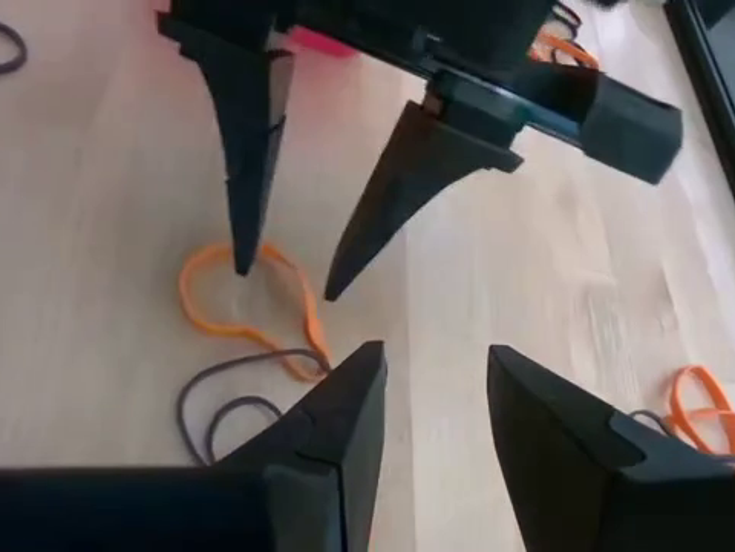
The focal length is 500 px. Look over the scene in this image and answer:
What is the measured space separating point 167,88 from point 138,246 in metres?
0.080

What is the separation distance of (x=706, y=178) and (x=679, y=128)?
1.029 feet

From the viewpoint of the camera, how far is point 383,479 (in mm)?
192

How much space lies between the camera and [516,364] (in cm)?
9.3

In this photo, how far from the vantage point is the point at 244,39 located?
12.6 cm

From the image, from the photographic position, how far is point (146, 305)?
7.32 inches

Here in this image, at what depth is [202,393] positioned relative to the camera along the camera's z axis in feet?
0.594

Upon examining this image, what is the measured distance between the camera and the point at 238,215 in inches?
6.28

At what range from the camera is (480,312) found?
0.243m

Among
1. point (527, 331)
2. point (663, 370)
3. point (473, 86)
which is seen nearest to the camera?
point (473, 86)

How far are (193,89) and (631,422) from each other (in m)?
0.226

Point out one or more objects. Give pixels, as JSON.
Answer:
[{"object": "orange rubber band", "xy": [247, 307]}]

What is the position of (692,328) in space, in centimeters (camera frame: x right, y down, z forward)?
(20.6, 3.4, 30.2)

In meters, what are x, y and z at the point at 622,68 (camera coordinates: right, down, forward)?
(0.214, -0.174, 0.403)

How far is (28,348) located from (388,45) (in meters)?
0.148

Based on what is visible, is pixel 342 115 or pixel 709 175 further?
pixel 709 175

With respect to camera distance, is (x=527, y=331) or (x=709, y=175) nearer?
(x=527, y=331)

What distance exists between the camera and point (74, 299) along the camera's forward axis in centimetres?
17.8
